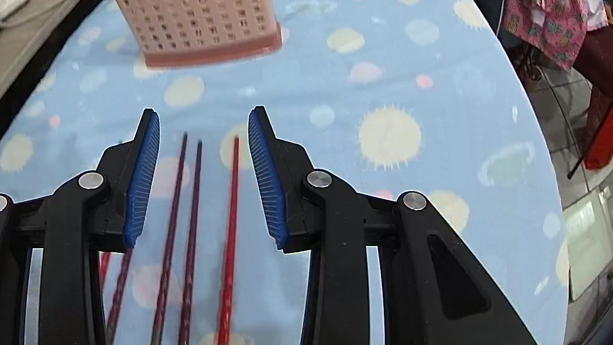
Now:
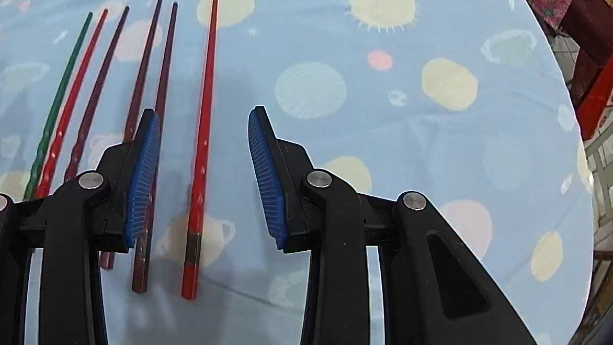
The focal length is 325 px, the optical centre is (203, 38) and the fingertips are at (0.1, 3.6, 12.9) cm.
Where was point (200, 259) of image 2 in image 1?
out of view
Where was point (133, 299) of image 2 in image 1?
out of view
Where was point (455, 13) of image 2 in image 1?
[458, 139]
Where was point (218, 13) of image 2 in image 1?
[239, 154]
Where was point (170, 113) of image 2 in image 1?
[200, 251]
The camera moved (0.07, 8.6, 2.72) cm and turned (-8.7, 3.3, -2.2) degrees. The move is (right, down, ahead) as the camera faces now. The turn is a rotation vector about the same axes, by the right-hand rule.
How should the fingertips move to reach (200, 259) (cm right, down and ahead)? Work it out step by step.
In image 1: out of view, so can't triangulate
Depth by eye ≈ 14.9 cm
Right of the camera ≈ -0.2 cm
Down from the camera ≈ 12.2 cm
From the fingertips = (right, down, depth) - fingertips = (-0.2, 12.2, 14.9) - (0.1, 3.6, 12.9) = (-0.3, 8.6, 2.0) cm
If I closed now, would that point be between the fingertips? no
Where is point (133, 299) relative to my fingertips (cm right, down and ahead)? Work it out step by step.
In image 1: out of view, so can't triangulate
Depth by eye ≈ 13.6 cm
Right of the camera ≈ -4.0 cm
Down from the camera ≈ 14.7 cm
From the fingertips = (right, down, depth) - fingertips = (-4.0, 14.7, 13.6) - (0.1, 3.6, 12.9) = (-4.1, 11.1, 0.7) cm
If I closed now, would that point be between the fingertips? no
